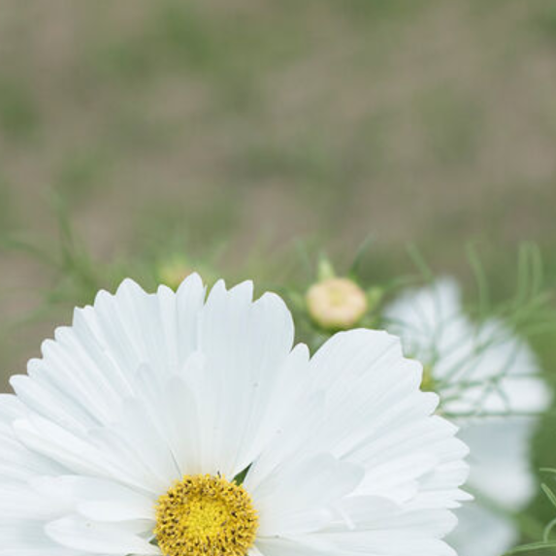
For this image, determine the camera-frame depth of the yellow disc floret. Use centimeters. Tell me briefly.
Roughly 30.0 cm.
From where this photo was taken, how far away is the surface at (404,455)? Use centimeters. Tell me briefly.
Roughly 28.9 cm from the viewpoint.
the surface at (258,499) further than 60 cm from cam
No
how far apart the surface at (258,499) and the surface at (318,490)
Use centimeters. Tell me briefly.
I get 1.7 cm.
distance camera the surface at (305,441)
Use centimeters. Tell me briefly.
29.3 cm, roughly.
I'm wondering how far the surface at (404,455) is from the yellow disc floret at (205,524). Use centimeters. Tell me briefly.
About 3.2 cm apart.
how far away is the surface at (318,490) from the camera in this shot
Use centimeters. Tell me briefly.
It's 28.7 cm away.
